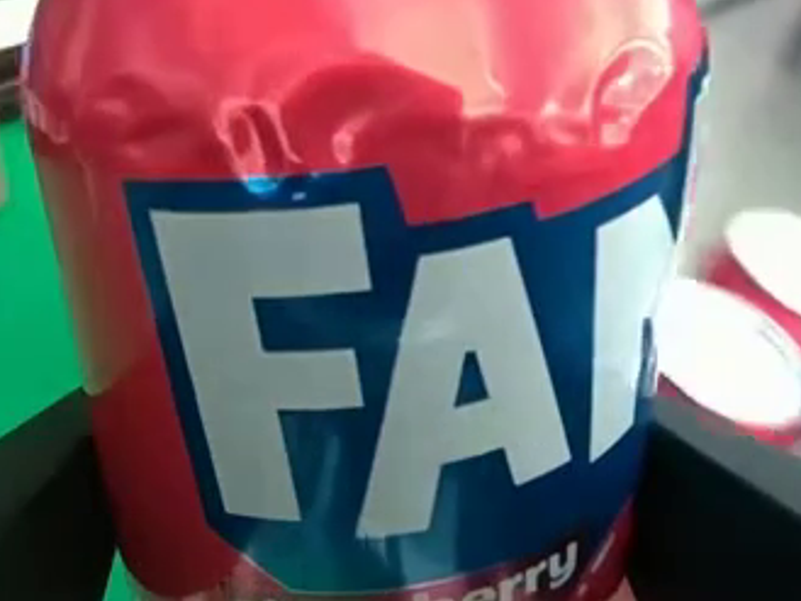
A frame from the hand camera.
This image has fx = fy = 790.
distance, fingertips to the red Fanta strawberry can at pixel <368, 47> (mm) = 68
